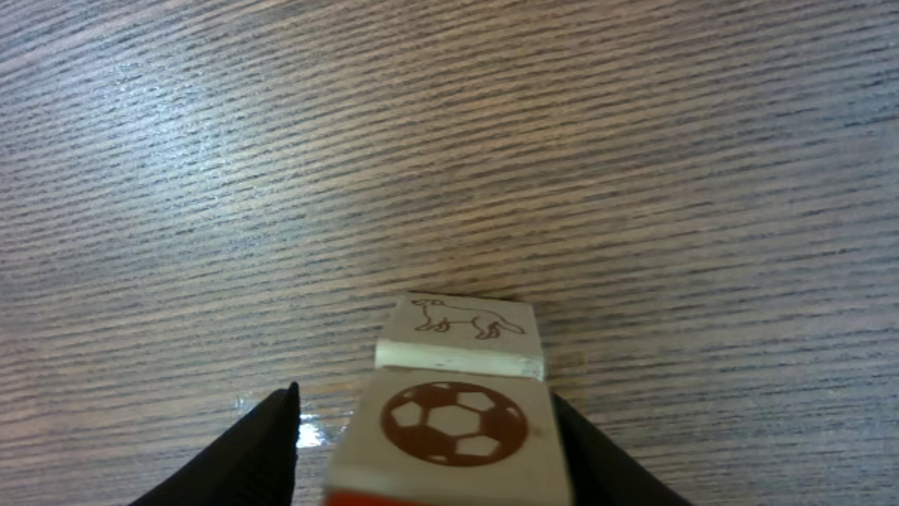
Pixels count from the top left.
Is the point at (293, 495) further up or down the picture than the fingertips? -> down
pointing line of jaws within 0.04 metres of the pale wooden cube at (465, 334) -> yes
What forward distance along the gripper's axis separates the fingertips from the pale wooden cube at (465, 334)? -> about 0.2 inches
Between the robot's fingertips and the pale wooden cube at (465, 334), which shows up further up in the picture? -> the pale wooden cube at (465, 334)
